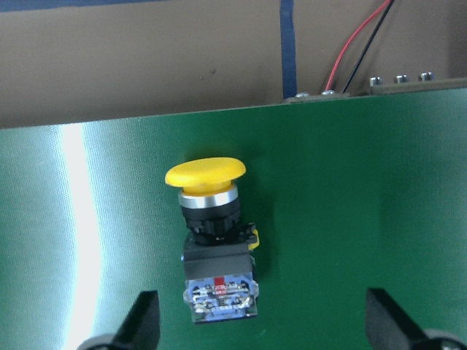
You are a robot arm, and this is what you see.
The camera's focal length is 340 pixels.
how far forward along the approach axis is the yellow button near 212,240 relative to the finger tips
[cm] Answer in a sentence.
The approach depth from the fingertips to the yellow button near 212,240 is about 0.9cm.

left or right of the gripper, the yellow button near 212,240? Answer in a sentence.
The lateral correction needed for the yellow button near 212,240 is to the left.

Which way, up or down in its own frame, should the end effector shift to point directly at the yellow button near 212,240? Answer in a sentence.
In the tool frame, the vertical direction toward the yellow button near 212,240 is up.

